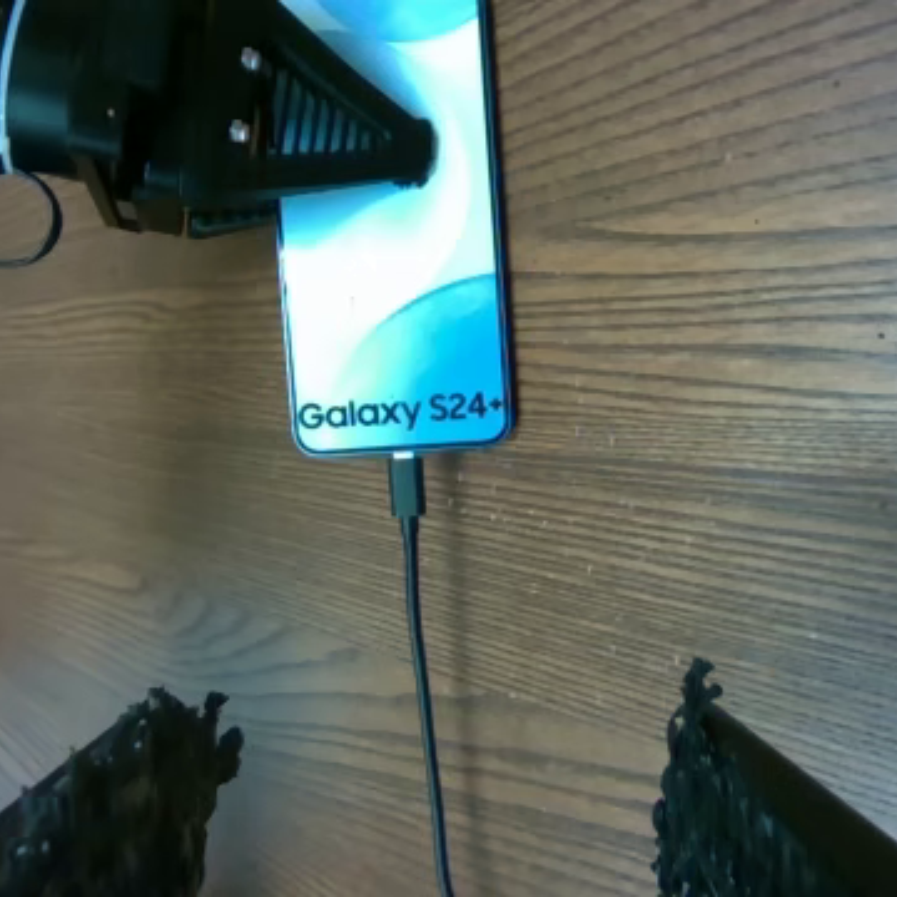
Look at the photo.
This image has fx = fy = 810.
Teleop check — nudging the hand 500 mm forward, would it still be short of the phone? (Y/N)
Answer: N
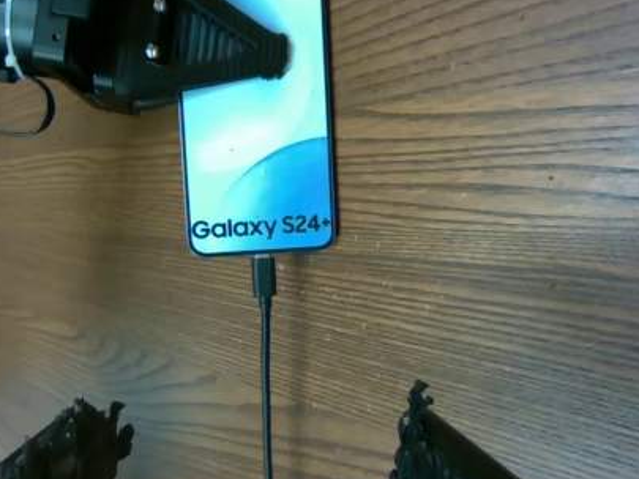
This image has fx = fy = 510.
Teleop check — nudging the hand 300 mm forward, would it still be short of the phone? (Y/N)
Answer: N
